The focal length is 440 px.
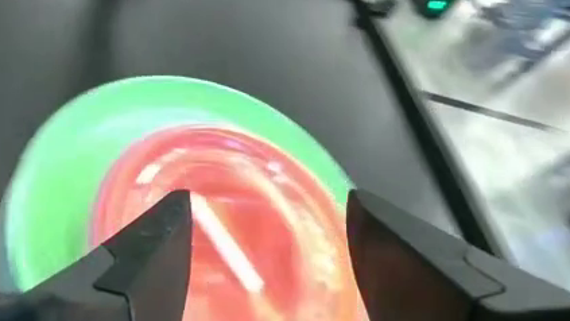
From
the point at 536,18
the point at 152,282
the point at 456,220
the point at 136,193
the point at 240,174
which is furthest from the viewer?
the point at 536,18

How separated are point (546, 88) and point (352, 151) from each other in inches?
153.33

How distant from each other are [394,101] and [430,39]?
116.47 inches

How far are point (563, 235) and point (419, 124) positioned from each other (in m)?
2.49

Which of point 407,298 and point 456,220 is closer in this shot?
point 407,298

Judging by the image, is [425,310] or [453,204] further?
[453,204]

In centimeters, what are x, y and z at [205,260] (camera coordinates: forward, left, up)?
(27.1, 5.0, -6.2)

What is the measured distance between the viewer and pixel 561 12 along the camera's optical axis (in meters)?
3.33

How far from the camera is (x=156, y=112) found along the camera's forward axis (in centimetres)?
32.6

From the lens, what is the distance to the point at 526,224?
97.39 inches

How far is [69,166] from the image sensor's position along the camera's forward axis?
0.27 meters

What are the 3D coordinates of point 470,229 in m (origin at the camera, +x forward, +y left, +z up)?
(0.501, -0.196, -0.074)

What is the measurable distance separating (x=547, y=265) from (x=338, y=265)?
242.3 centimetres

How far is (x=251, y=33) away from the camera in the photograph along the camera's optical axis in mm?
501

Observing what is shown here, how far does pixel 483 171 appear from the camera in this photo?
2.56m

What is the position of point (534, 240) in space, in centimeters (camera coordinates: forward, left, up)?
(241.5, -125.3, -40.4)

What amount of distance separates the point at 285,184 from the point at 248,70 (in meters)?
0.17

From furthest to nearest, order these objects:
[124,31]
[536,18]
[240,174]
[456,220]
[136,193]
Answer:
[536,18], [456,220], [124,31], [240,174], [136,193]

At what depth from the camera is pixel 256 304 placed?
270mm

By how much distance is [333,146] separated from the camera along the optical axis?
0.46 meters

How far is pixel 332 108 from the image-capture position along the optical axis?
0.50 m

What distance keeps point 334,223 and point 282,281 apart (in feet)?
0.23
